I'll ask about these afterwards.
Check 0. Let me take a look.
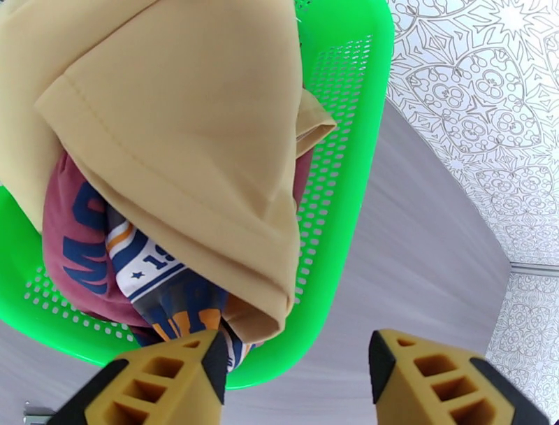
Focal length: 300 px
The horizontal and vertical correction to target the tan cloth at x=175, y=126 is 4.2cm left and 6.6cm up.
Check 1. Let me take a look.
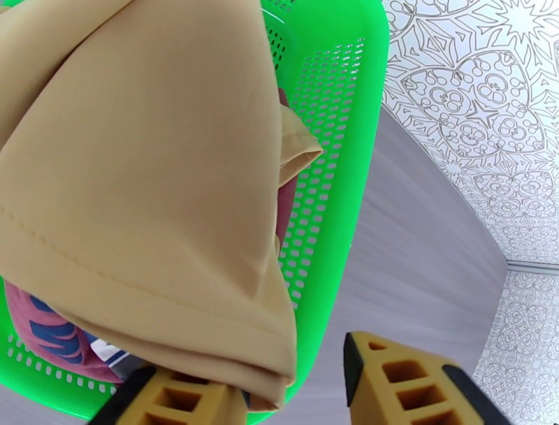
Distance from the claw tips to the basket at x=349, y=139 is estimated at 14.6cm.
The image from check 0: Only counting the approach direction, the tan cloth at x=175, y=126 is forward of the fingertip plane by 3.8cm.
